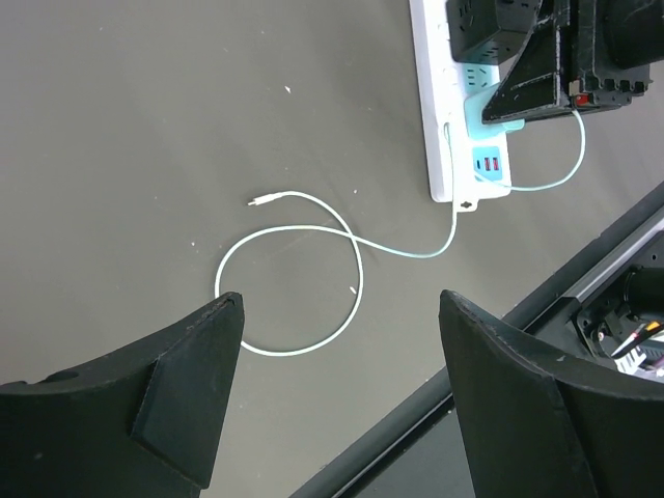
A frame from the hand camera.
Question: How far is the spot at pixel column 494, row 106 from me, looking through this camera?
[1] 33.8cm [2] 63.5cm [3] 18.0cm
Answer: [1]

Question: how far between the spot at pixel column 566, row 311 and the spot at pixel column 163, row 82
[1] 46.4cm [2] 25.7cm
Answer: [1]

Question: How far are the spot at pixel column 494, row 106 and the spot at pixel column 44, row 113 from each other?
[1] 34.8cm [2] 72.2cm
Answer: [1]

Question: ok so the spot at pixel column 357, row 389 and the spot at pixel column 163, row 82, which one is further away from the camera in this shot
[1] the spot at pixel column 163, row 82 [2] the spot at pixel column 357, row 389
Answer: [2]

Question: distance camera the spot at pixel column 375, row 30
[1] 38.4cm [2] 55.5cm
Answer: [1]

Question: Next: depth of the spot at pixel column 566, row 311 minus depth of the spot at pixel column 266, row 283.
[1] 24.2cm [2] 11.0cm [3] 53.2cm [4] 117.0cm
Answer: [2]

